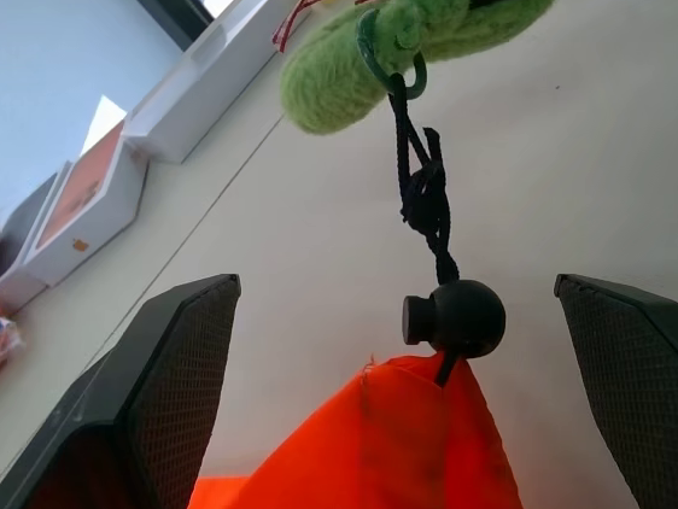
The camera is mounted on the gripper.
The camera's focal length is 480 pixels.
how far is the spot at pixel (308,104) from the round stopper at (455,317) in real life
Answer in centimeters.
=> 6.9 centimeters
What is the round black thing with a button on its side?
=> A cord lock
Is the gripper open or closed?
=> Open
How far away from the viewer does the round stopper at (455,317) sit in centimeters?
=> 9.2 centimeters
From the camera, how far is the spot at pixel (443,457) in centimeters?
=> 9.1 centimeters
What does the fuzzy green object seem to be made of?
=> Felt or wool
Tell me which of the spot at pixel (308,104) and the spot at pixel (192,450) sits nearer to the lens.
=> The spot at pixel (192,450)
